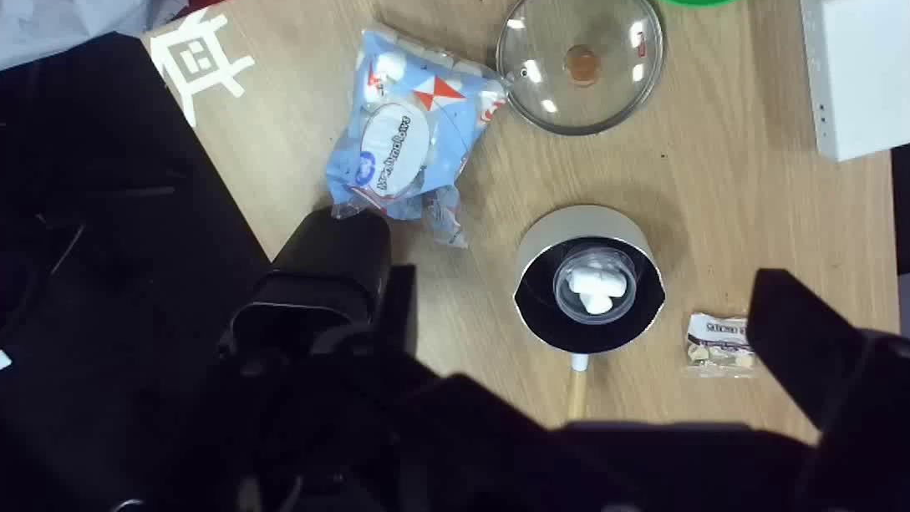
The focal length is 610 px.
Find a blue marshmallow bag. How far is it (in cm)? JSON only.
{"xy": [430, 95], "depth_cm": 61.9}
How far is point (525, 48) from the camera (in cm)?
64.9
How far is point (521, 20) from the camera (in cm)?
63.5
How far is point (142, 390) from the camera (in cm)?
192.6
